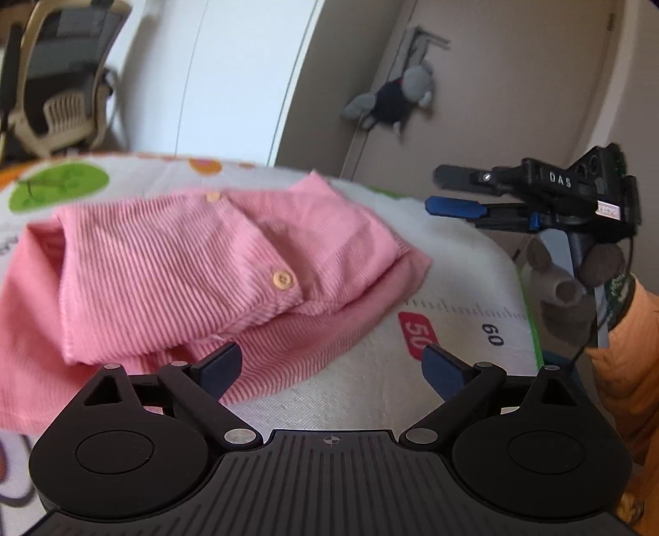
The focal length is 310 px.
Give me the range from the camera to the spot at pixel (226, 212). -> 22.4 cm
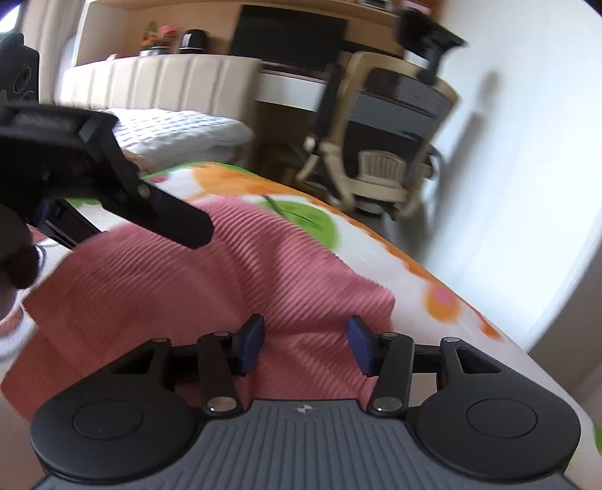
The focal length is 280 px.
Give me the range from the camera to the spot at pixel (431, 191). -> 118.0 cm
